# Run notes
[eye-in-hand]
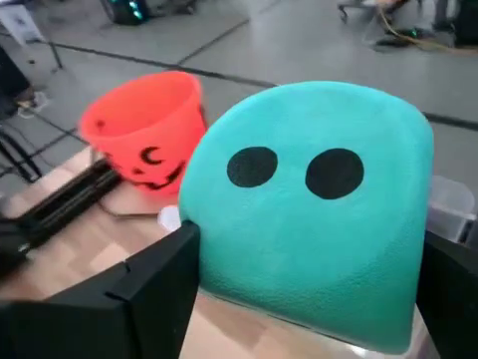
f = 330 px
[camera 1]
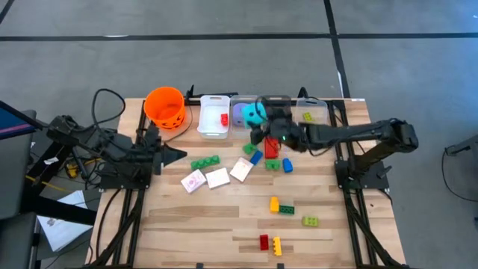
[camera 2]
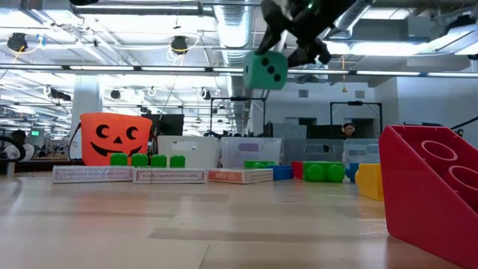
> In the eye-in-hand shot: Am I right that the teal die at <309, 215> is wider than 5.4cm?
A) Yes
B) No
A)
